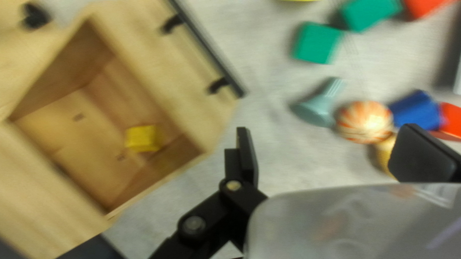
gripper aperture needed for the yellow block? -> 5.3 centimetres
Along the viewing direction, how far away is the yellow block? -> 36.9 centimetres
